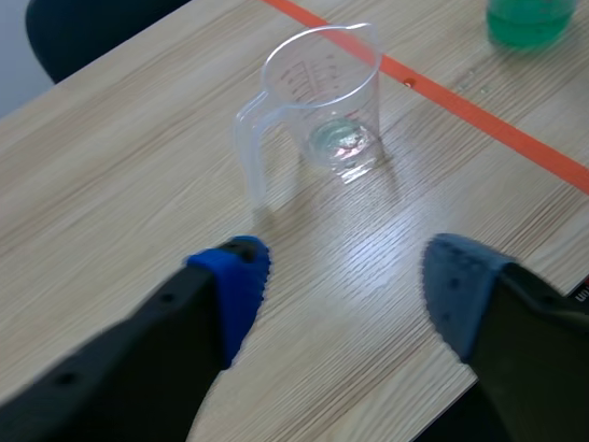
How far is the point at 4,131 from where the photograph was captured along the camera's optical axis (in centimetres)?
54.7

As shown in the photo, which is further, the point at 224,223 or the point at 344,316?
the point at 224,223

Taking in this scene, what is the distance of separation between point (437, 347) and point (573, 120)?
224 mm

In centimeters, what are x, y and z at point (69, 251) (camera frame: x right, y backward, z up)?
(-21.2, -40.4, -2.9)

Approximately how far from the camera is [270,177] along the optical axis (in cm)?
38.8

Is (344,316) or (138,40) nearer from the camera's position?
(344,316)

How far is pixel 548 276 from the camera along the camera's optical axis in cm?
27.5

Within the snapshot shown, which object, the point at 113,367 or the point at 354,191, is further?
the point at 354,191

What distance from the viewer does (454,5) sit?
45.6 cm

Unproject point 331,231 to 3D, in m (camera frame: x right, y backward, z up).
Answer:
(0.029, -0.340, -0.009)

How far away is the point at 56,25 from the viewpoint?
1.891 ft

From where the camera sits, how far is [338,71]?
36.6 cm

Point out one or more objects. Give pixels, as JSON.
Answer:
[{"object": "clear beaker", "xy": [325, 100]}]

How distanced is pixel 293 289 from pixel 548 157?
0.23m

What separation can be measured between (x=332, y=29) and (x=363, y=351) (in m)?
0.25

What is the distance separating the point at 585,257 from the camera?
275 millimetres

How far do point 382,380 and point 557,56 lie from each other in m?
0.33

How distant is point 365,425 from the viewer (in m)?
0.26
